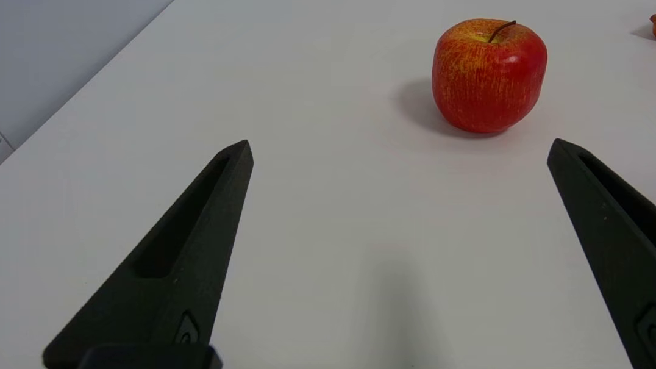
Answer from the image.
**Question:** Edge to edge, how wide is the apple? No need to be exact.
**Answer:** Maybe 7 centimeters.

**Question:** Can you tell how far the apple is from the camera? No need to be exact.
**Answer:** It's about 25 centimeters away.

